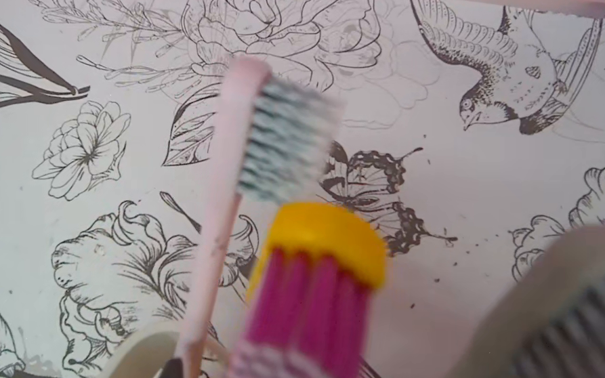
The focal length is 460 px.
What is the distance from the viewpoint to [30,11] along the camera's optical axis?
0.308 meters

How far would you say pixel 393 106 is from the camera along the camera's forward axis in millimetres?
275

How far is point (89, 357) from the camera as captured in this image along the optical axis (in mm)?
214

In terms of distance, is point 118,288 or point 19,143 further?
point 19,143

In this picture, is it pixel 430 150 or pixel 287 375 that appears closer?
pixel 287 375

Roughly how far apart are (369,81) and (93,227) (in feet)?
0.590

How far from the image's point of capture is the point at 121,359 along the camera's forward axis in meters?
0.107

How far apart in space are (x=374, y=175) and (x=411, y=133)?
3.3cm

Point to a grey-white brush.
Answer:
(576, 323)

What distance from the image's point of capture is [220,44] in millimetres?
295

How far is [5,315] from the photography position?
0.718 ft

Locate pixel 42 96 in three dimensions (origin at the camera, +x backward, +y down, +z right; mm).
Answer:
(-275, -57, -173)

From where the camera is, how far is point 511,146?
10.42 inches

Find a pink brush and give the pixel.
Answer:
(223,218)

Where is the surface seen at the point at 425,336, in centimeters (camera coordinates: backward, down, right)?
(-22.4, 5.8, 5.1)

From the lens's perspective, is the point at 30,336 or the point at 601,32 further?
the point at 601,32

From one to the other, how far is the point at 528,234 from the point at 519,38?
121 mm

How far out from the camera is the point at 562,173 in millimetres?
258

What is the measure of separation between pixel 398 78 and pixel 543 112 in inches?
3.06
